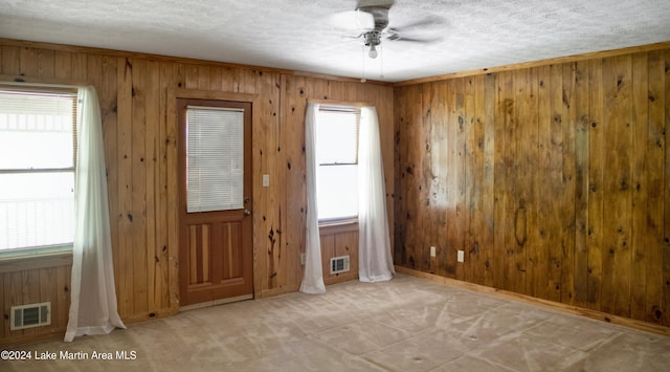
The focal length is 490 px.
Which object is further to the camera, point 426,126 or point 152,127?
point 426,126

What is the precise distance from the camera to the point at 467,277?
18.2ft

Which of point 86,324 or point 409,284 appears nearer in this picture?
point 86,324

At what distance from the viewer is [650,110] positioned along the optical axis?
4.08 meters

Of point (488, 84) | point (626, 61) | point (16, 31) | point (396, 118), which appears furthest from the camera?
point (396, 118)

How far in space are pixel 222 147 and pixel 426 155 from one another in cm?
248

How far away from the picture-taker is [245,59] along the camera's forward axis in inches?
181

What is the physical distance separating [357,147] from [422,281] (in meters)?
1.78

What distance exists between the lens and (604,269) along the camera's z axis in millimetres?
4395

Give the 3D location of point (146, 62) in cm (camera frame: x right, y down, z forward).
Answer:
(-169, -111, 439)

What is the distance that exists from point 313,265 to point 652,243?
3.18 metres

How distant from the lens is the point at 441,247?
5.83m

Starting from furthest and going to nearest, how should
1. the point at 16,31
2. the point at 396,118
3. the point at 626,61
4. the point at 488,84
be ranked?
the point at 396,118, the point at 488,84, the point at 626,61, the point at 16,31

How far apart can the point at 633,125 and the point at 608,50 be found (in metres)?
0.68

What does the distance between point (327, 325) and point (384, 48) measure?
96.4 inches

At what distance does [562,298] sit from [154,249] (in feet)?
12.7

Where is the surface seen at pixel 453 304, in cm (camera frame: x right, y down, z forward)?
(119, 118, 490)

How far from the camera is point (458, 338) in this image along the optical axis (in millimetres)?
3957

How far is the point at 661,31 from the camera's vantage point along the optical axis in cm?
358

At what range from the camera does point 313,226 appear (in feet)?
17.6

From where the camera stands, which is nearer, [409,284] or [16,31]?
[16,31]

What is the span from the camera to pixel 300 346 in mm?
3826

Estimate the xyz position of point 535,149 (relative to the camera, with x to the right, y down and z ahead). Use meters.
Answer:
(1.99, -0.36, 4.86)
